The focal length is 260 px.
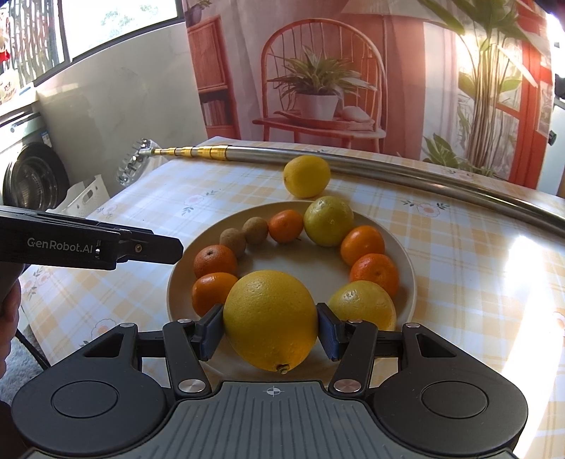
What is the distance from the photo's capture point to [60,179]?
1.06 metres

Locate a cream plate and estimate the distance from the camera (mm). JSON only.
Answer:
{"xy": [177, 282], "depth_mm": 208}

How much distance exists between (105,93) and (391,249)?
4.672 feet

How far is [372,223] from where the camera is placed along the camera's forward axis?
23.7 cm

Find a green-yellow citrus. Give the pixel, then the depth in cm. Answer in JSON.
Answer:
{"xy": [328, 221], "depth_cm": 22.5}

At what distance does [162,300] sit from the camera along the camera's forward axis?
23.0cm

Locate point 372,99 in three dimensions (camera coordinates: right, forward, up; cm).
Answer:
(28.5, 62.4, 41.8)

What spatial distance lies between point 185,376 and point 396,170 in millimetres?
357

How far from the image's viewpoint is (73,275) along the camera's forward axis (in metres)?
0.27

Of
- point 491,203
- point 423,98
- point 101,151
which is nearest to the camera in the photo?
point 491,203

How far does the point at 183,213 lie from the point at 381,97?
62.3 cm

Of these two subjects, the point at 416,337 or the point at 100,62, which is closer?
the point at 416,337

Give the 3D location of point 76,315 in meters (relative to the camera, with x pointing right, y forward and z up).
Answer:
(-0.211, 0.221, -0.074)

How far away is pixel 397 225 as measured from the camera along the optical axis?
0.27 meters

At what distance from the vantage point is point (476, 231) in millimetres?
245

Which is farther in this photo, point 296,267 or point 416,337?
point 296,267

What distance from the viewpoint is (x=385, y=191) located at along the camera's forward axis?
33.0 cm

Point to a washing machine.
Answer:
(32,177)

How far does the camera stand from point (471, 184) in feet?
0.89

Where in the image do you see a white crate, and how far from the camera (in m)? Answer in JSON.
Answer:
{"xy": [88, 196], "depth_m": 0.984}

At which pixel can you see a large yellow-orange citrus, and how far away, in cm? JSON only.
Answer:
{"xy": [270, 311], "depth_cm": 11.2}

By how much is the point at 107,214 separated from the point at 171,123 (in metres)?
0.98
